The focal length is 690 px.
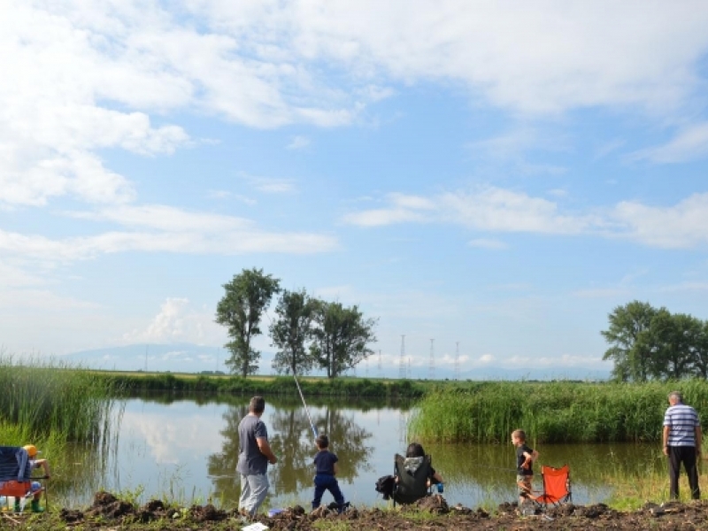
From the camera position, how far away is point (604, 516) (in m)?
6.96

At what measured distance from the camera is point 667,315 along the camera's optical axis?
59844 mm

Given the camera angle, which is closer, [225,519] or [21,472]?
[225,519]

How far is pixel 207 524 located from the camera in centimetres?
627

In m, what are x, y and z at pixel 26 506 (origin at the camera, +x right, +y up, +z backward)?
(-3.63, -2.67, -7.68)

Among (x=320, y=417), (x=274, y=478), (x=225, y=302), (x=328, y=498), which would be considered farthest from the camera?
(x=225, y=302)

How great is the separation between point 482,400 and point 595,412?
3.93 metres

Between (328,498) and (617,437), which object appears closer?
(328,498)

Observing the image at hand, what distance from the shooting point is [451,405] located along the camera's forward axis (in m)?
21.1

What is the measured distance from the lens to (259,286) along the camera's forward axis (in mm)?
59656

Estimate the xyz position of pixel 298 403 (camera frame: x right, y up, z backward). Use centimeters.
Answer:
(-331, -822, -4153)

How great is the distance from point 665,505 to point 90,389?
1390 cm

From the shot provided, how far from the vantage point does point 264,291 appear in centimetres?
5997

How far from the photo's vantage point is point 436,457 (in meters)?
18.0

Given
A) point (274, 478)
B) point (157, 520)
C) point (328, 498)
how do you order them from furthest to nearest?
1. point (274, 478)
2. point (328, 498)
3. point (157, 520)

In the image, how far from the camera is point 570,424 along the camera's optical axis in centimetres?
2186

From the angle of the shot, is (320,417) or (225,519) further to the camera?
(320,417)

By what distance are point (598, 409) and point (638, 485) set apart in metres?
10.4

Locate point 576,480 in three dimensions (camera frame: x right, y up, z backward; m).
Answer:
(4.64, -4.48, -14.50)

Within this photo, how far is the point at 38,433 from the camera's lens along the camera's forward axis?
1543 cm

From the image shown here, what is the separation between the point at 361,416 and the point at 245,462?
2609cm

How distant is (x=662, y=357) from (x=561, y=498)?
5516 centimetres

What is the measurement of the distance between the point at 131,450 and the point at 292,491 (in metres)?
6.54
